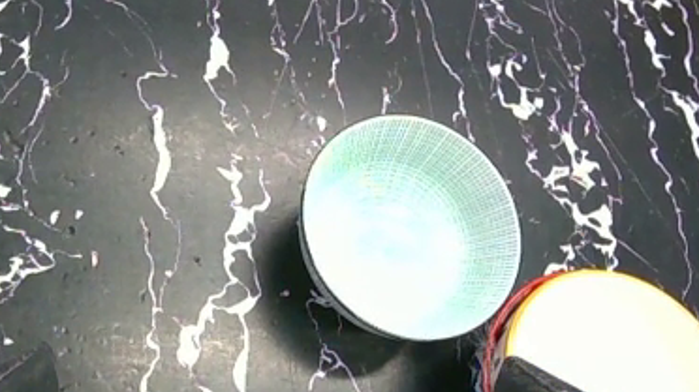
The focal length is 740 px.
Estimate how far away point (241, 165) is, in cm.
39.5
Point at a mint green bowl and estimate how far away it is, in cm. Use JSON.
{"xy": [410, 229], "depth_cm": 37.7}
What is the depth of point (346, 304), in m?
0.33
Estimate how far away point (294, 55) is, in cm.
42.1
